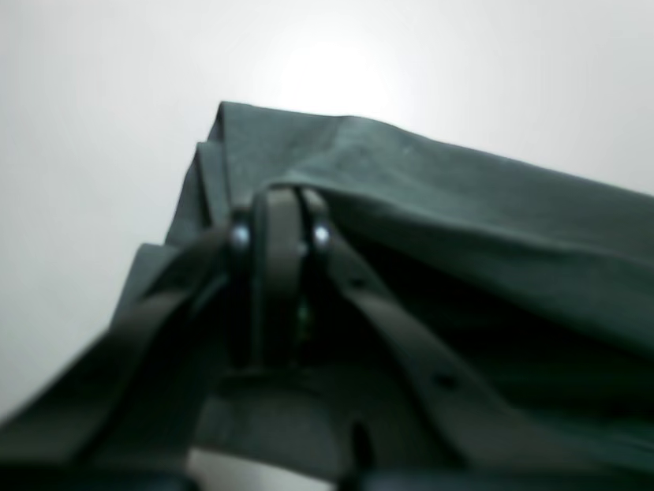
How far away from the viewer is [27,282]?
20.9cm

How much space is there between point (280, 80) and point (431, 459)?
218 mm

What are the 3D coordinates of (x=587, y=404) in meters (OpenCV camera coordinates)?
(0.115, 0.071, 0.209)

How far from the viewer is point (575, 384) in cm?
20.8

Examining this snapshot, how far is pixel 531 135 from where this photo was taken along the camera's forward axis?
241 mm

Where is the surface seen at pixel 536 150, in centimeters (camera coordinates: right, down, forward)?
(10.8, -5.0, 24.1)

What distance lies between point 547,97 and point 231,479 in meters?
0.252

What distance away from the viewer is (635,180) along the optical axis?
0.242 m

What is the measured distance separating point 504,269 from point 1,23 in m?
0.309

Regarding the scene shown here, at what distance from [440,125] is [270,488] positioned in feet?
0.658

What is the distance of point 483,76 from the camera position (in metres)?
0.244

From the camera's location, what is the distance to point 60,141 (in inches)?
8.70

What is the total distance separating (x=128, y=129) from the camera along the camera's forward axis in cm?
22.5

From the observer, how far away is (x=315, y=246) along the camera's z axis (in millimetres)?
101

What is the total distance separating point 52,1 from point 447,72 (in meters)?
0.235

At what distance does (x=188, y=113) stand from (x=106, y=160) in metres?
0.052

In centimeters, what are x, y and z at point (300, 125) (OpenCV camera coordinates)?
(-1.4, -6.1, 21.8)

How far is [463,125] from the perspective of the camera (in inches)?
9.42
